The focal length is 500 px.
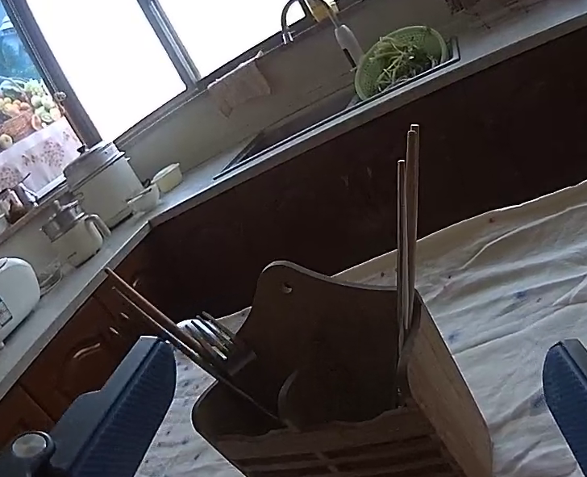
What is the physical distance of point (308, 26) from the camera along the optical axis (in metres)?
1.674

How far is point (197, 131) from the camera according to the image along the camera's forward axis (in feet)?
6.593

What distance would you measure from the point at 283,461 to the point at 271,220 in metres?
1.187

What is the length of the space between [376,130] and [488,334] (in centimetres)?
90.0

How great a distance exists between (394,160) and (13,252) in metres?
1.400

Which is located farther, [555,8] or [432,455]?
[555,8]

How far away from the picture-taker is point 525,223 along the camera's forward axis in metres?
0.475

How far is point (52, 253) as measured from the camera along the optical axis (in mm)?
1743

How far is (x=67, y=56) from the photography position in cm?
223.1

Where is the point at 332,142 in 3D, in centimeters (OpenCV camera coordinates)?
(10.1, -25.0, 127.9)

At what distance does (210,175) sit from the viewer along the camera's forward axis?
1.624m

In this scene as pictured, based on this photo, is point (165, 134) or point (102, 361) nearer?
point (102, 361)

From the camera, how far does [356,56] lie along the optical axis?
1.549m

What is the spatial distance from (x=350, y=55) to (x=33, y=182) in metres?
1.476

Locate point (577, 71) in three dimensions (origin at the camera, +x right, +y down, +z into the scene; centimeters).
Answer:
(66.9, -39.3, 99.2)

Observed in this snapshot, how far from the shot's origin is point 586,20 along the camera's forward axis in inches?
36.35

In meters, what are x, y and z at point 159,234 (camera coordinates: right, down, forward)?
(-0.446, -0.009, 1.607)

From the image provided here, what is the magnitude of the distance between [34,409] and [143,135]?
138.5cm

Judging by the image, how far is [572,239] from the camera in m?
0.426

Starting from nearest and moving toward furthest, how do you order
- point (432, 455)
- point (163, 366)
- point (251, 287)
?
point (163, 366) → point (432, 455) → point (251, 287)

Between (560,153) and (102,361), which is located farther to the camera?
(102,361)

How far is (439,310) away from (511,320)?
84 millimetres

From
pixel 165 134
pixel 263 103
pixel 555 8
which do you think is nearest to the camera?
pixel 555 8
